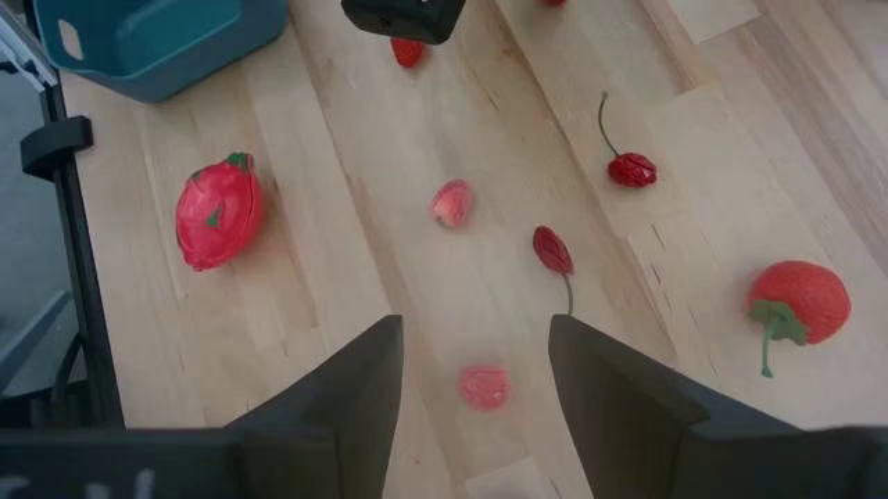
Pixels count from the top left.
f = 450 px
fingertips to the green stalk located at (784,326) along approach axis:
0.088 m
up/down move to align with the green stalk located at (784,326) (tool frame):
down 0.050 m
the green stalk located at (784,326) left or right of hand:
right
